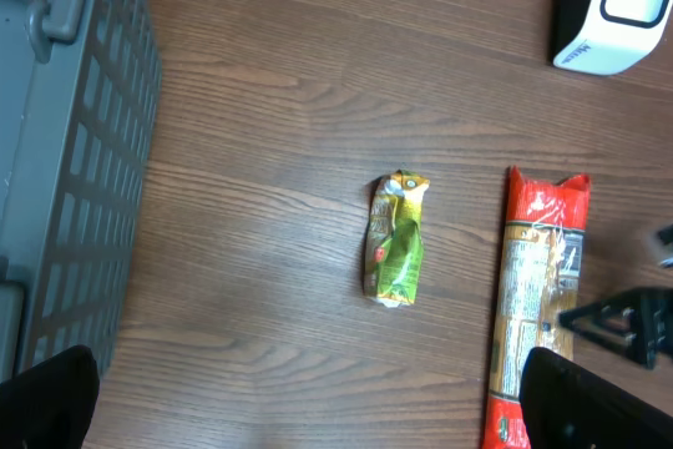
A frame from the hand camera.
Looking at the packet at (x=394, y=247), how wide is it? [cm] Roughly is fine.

~6 centimetres

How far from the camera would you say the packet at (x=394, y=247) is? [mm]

~393 millimetres

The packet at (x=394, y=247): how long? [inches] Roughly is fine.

~5 inches

